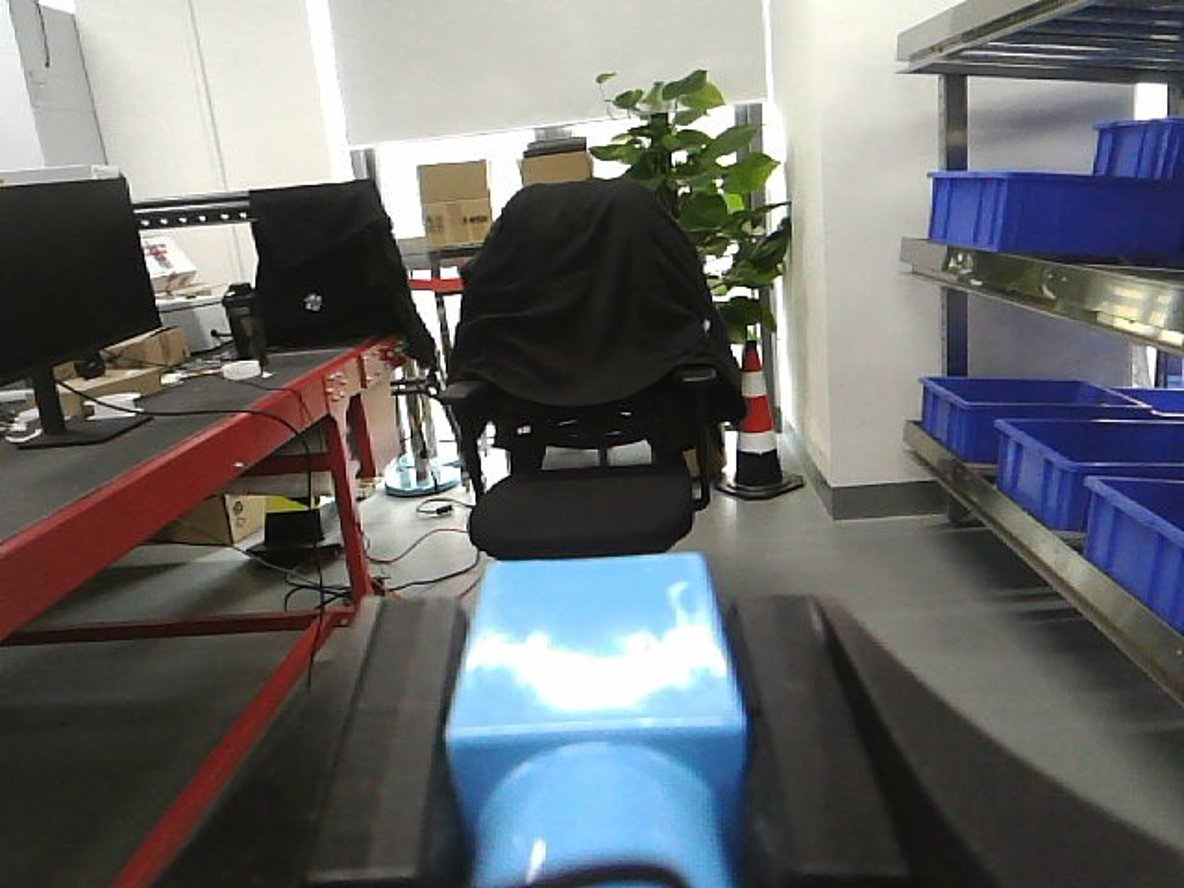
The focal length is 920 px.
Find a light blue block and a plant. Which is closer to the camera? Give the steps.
Light blue block: at (596, 703), depth ≈ 8.4 cm
Plant: at (694, 156), depth ≈ 306.8 cm
Depths: 8.4 < 306.8
Closer to the camera: light blue block
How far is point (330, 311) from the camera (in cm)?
244.5
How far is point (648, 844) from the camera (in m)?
0.072
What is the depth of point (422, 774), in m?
0.079
